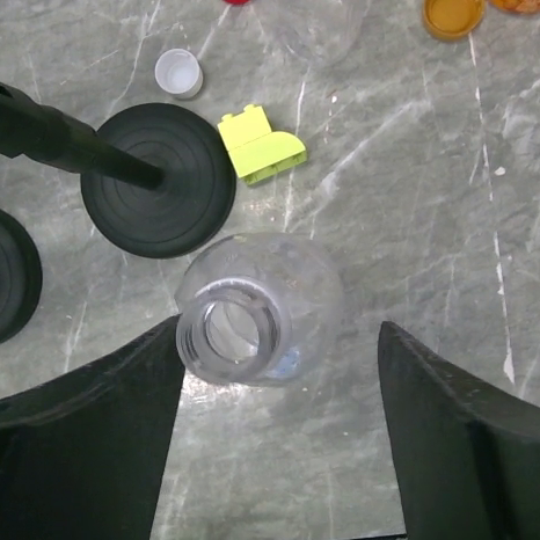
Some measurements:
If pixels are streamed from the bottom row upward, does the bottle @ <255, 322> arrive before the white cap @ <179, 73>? Yes
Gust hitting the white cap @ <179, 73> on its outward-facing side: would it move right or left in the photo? Right
